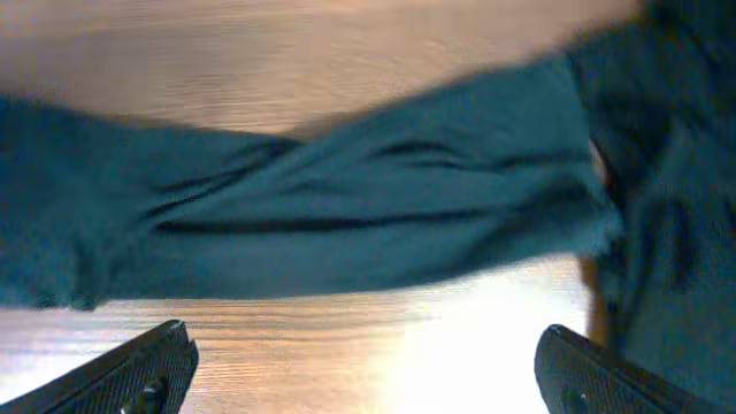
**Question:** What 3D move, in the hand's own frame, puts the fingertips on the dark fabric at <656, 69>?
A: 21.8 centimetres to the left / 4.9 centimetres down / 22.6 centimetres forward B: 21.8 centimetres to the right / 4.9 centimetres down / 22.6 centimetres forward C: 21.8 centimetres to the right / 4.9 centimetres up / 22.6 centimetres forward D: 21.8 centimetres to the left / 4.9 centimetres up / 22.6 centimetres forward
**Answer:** C

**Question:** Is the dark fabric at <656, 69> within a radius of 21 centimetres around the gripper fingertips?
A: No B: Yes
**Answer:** A

